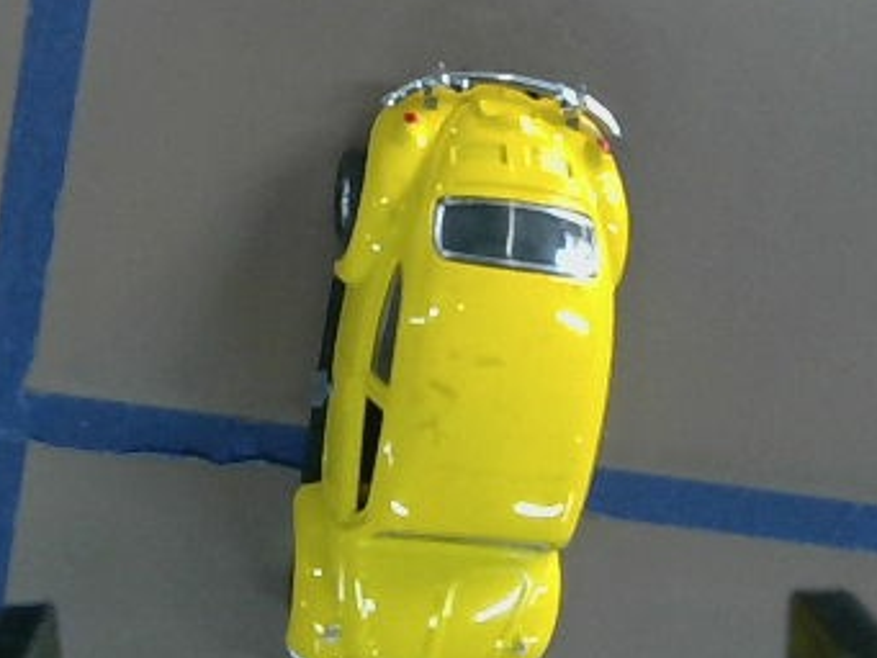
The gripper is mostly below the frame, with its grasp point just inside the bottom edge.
Measured sideways from the fingers, the position of the yellow beetle car is 1 cm to the right.
The yellow beetle car lies ahead of the gripper tips, along the gripper axis, by 3 cm.
